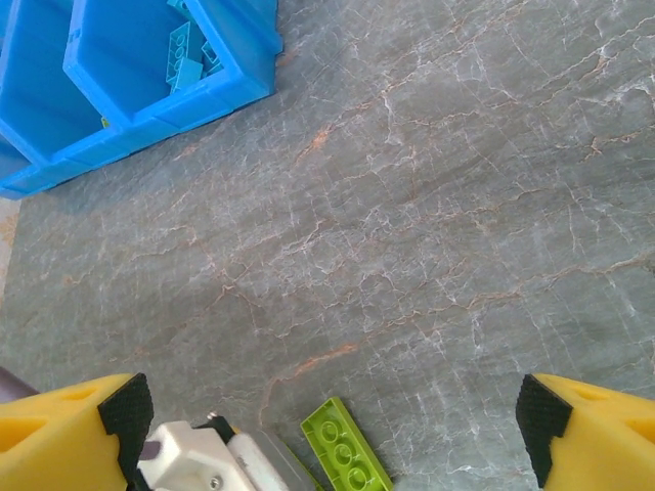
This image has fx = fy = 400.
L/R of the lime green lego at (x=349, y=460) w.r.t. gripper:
right
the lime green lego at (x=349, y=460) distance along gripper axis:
94 millimeters
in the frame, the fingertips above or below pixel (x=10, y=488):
above
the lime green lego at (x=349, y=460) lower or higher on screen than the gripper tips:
lower
